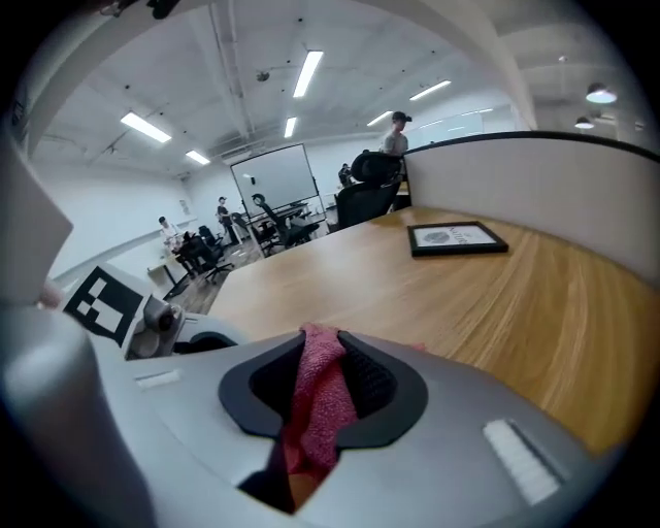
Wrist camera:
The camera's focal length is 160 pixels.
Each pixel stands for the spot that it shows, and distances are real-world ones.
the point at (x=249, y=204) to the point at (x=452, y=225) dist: 2671 millimetres
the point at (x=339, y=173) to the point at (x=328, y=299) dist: 5890 millimetres
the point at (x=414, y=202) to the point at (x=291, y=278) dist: 655 millimetres
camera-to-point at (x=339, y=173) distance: 5222 millimetres
